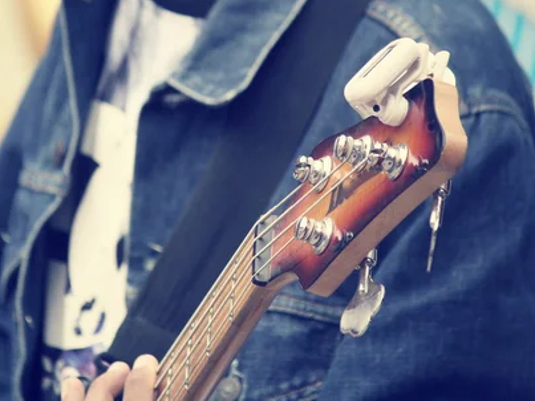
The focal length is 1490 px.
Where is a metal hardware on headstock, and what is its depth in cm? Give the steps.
Pixel: (437, 218)
Opposite edges: (428, 272), (445, 182)
Size in pixels = √((445 - 428)² + (272 - 182)²) = 92 px
Physical size ≈ 6.3 cm
Distance = focal length × physical size / size in pixels = 1490 × 6.3 / 92 = 102.0 cm
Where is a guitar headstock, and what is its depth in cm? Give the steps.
Pixel: (361, 190)
Opposite edges: (258, 283), (457, 100)
Size in pixels = √((457 - 258)² + (283 - 100)²) = 270 px
Physical size ≈ 19.1 cm
Distance = focal length × physical size / size in pixels = 1490 × 19.1 / 270 = 105.4 cm
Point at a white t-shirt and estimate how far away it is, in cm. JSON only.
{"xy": [113, 173], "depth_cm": 154.1}
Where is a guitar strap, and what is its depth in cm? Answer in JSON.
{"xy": [262, 141], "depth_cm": 135.0}
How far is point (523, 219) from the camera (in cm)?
125.9
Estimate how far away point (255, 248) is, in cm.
114.1
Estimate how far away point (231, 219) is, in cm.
131.0
